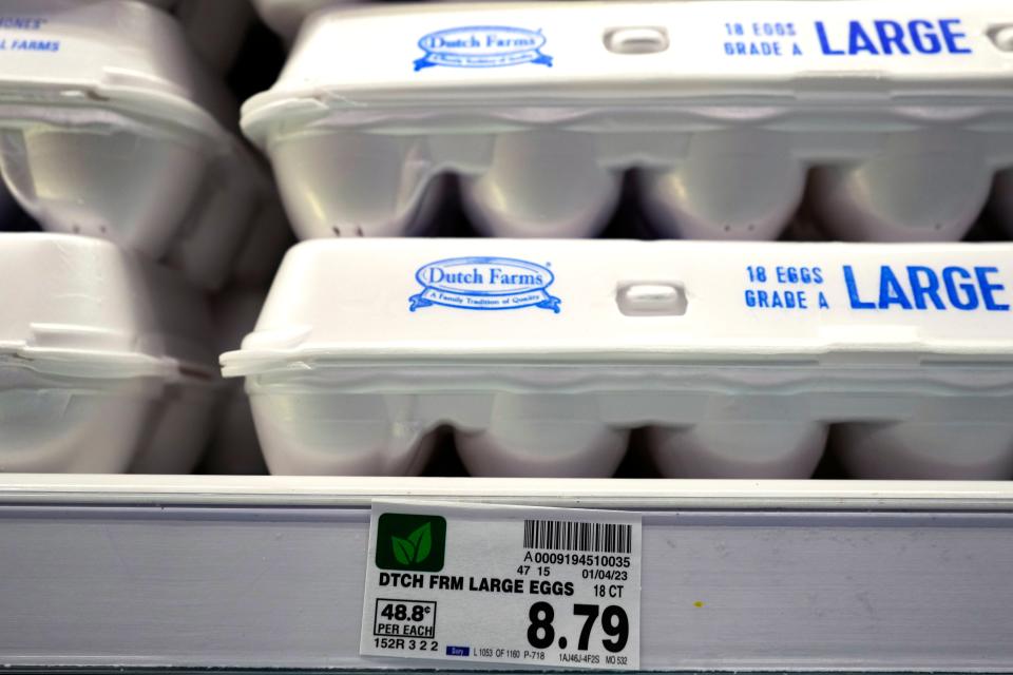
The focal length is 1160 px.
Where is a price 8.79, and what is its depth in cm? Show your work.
Location: (591, 619)
Edges: (528, 625), (629, 628)
Size in pixels = sqrt((629 - 528)^2 + (628 - 625)^2) = 101 px
Physical size ≈ 2.4 cm
Distance from the camera = focal length * physical size / size in pixels = 1160 * 2.4 / 101 = 27.6 cm
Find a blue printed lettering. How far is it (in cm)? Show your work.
Location: (895, 38)
Edges: (817, 38), (967, 36)
Size in pixels = sqrt((967 - 817)^2 + (38 - 36)^2) = 150 px
Physical size ≈ 4.4 cm
Distance from the camera = focal length * physical size / size in pixels = 1160 * 4.4 / 150 = 34.0 cm
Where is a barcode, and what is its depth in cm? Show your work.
Location: (577, 536)
Edges: (524, 533), (632, 539)
Size in pixels = sqrt((632 - 524)^2 + (539 - 533)^2) = 108 px
Physical size ≈ 2.6 cm
Distance from the camera = focal length * physical size / size in pixels = 1160 * 2.6 / 108 = 27.9 cm
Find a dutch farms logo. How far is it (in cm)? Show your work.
Location: (484, 285)
Edges: (416, 280), (550, 285)
Size in pixels = sqrt((550 - 416)^2 + (285 - 280)^2) = 134 px
Physical size ≈ 3.7 cm
Distance from the camera = focal length * physical size / size in pixels = 1160 * 3.7 / 134 = 32.0 cm
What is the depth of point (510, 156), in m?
0.338
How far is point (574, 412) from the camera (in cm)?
31.5
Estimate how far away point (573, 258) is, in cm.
32.5
